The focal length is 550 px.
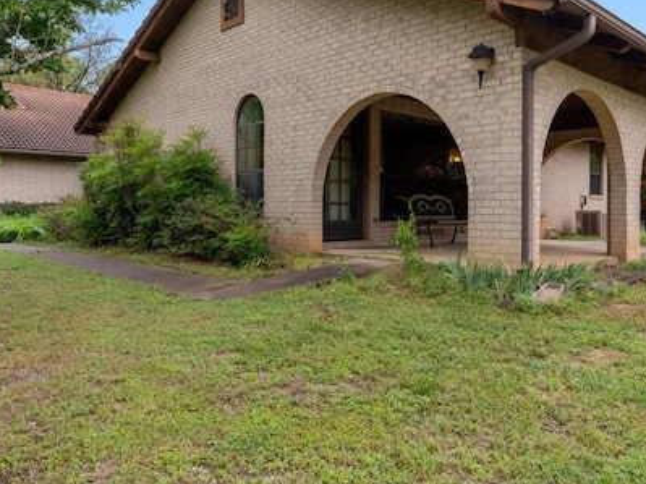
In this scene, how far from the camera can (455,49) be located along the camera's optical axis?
635 cm

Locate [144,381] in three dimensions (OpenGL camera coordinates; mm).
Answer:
(-1109, -870, -3660)

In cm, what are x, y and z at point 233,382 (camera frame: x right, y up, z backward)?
(-54, -87, -355)

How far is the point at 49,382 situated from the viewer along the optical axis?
3719mm

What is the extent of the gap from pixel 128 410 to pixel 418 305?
9.80 ft

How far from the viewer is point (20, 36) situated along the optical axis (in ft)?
17.0

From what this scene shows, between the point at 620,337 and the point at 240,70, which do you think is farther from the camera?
the point at 240,70

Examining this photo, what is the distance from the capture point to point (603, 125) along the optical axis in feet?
24.5

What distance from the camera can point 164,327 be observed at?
16.5 feet

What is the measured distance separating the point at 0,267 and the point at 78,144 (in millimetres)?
12231

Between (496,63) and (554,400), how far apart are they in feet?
13.5

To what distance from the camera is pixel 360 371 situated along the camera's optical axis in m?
3.68

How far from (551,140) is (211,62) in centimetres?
756

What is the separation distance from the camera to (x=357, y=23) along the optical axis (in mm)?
7636

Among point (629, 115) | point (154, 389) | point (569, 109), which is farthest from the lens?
point (569, 109)

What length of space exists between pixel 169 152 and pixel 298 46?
11.2 ft

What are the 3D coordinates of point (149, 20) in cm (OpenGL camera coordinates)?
(-352, 456, -1142)

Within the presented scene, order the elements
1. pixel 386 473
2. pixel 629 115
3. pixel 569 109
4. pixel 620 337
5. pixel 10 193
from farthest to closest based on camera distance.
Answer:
pixel 10 193 → pixel 569 109 → pixel 629 115 → pixel 620 337 → pixel 386 473

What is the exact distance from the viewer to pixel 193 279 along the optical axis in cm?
743

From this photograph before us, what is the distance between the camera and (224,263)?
8.47m

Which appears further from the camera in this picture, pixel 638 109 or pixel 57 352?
pixel 638 109

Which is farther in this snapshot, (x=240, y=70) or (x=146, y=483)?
(x=240, y=70)

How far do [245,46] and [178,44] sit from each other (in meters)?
2.52
